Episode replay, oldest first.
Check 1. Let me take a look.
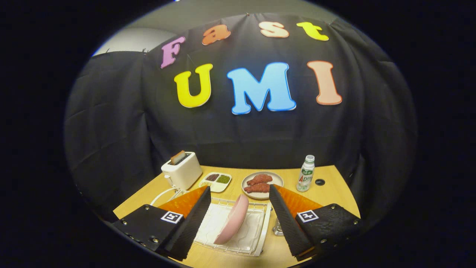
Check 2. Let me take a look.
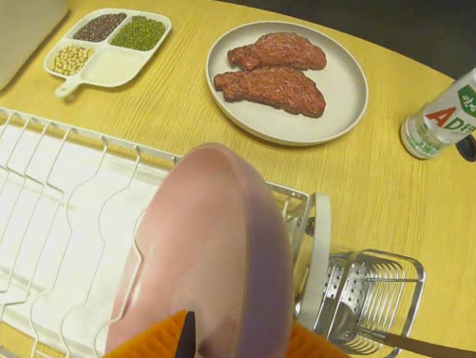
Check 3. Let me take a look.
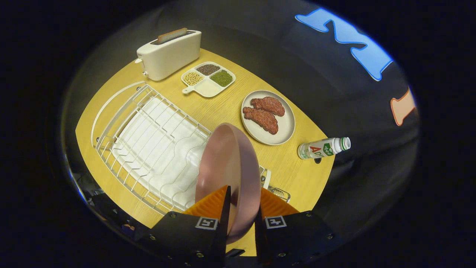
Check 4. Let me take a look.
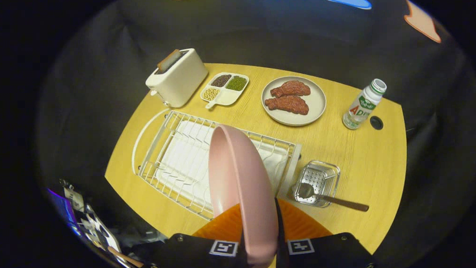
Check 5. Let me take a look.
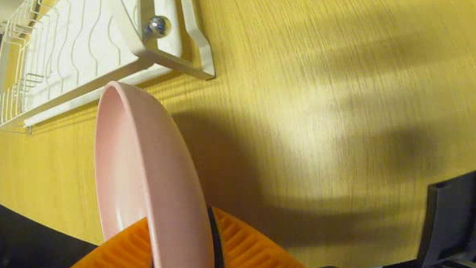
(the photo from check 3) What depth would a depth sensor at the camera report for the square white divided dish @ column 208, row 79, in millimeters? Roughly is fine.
about 365 millimetres
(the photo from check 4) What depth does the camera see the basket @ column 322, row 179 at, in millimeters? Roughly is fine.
about 319 millimetres
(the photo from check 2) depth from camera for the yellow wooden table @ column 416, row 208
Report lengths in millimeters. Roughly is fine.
about 331 millimetres
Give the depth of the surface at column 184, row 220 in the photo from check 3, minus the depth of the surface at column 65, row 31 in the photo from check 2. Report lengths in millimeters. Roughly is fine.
-354 millimetres
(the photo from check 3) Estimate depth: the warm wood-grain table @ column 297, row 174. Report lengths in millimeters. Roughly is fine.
about 385 millimetres
